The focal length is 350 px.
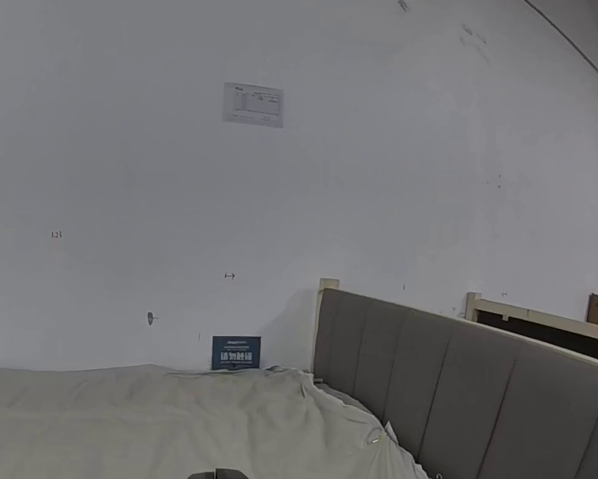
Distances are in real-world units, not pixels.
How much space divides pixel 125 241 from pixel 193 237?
23.4cm

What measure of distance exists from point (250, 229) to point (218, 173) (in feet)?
0.744

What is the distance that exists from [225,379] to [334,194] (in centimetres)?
79.0

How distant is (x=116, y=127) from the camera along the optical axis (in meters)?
1.077

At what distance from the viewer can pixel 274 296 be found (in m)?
1.251

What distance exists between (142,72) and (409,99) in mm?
1115

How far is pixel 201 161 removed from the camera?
1180mm

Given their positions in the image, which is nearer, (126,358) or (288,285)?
(126,358)

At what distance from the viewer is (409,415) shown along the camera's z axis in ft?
2.109

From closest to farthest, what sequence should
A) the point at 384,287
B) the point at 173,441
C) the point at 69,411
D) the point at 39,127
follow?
the point at 173,441 < the point at 69,411 < the point at 39,127 < the point at 384,287

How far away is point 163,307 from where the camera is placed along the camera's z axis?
3.627ft

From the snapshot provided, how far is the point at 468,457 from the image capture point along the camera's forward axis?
1.545 feet

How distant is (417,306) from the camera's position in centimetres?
148.5

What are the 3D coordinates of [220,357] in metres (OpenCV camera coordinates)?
(-0.276, 0.416, 1.166)

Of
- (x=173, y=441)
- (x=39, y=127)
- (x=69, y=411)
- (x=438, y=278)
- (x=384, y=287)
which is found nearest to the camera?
(x=173, y=441)

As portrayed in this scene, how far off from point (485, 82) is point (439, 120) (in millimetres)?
549

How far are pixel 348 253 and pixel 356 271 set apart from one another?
78 millimetres

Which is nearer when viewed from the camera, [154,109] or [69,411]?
[69,411]

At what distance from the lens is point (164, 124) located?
1.138 meters

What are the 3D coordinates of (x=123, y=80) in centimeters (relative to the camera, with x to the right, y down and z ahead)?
(-58.3, -61.0, 109.0)

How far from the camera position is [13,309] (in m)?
0.904

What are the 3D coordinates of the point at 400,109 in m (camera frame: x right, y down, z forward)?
(0.465, -0.588, 1.500)

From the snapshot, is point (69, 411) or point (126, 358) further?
point (126, 358)
